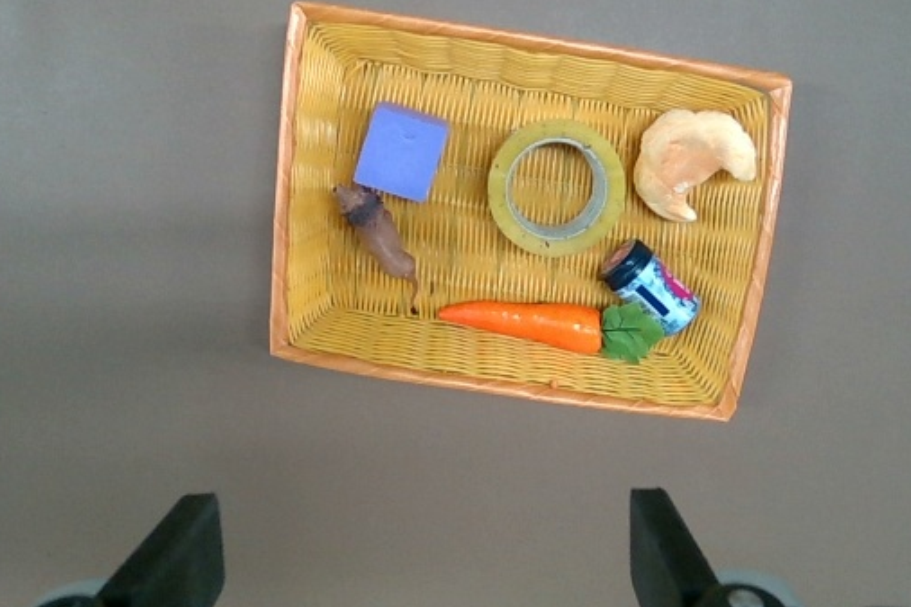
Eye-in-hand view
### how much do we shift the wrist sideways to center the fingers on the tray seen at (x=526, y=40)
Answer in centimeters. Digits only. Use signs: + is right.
+5.4

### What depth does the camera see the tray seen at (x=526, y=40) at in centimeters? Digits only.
52.5

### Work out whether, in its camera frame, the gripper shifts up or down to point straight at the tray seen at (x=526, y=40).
up

